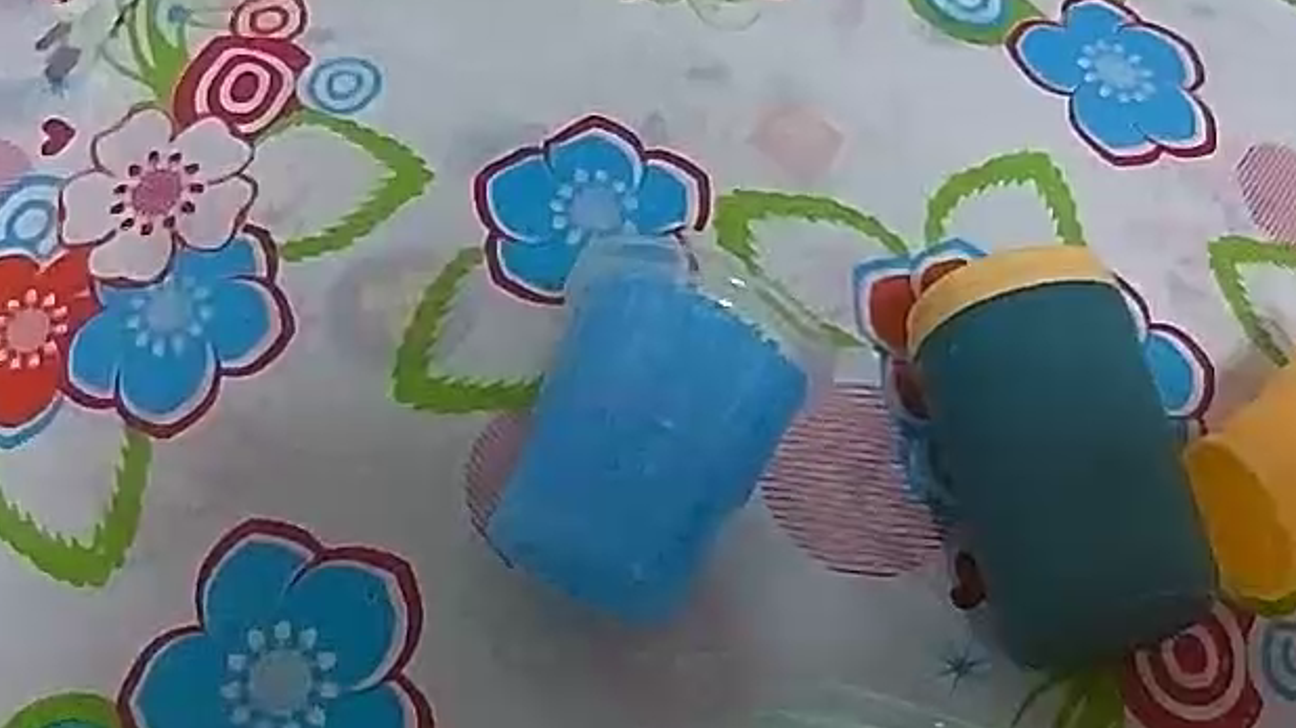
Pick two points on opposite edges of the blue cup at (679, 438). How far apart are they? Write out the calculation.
True size ≈ 5.9 cm
Edge pixels: (541, 392), (764, 467)
Size in pixels = sqrt((764 - 541)^2 + (467 - 392)^2) = 235 px
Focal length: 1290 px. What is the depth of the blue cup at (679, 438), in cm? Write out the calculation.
Distance = focal length * true size / size in pixels = 1290 * 5.9 / 235 = 32.4 cm
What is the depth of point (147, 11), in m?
0.464
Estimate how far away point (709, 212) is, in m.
0.419
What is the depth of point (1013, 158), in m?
0.436
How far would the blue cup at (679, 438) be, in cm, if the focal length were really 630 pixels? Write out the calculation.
Distance = focal length * true size / size in pixels = 630 * 5.9 / 235 = 15.8 cm
